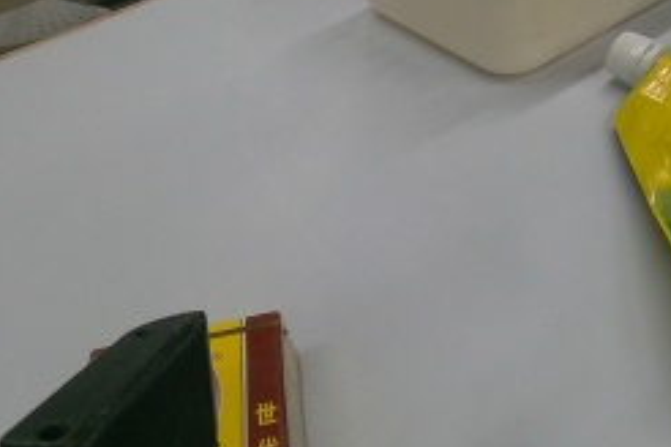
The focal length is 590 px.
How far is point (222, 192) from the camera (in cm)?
25.6
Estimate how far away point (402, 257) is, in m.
0.220
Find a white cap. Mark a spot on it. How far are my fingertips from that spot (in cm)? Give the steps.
Where the fingertips would meet: at (446, 344), depth ≈ 11.4 cm
White cap: at (634, 53), depth ≈ 25.6 cm
Ahead = object depth − fingertip depth = 25.6 − 11.4 = 14.2 cm
Right of the fingertips ≈ 9.4 cm
Down from the fingertips ≈ -11.7 cm
Total distance = √(ahead² + right² + down²) = √(14.2² + 9.4² + (-11.7)²) = 20.7 cm
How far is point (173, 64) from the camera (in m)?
0.334
